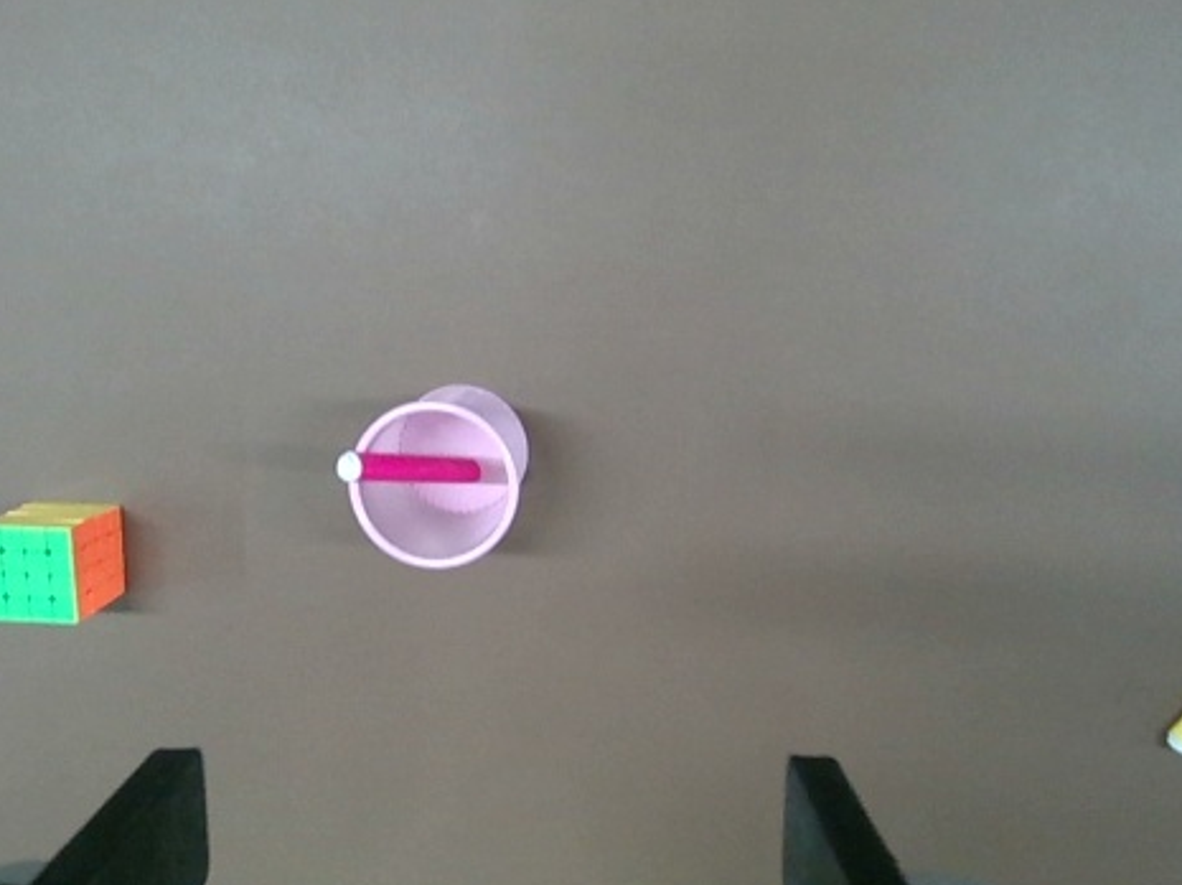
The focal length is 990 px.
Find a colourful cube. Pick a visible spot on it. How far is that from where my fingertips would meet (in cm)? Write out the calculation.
Where the fingertips would meet: at (496, 816), depth ~ 16.4 cm
Colourful cube: at (52, 558), depth ~ 58.9 cm
Forward = object depth - fingertip depth = 58.9 - 16.4 = 42.5 cm
Right of the fingertips ~ -29.4 cm
Down from the fingertips ~ 0.7 cm
Distance = sqrt(forward**2 + right**2 + down**2) = sqrt(42.5**2 + (-29.4)**2 + 0.7**2) = 51.7 cm
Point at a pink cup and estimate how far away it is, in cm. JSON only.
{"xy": [425, 522], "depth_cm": 58.2}
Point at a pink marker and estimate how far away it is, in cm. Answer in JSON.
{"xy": [357, 469], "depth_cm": 50.7}
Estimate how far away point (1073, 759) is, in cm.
62.3
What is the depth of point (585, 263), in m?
0.591
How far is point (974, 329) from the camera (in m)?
0.580
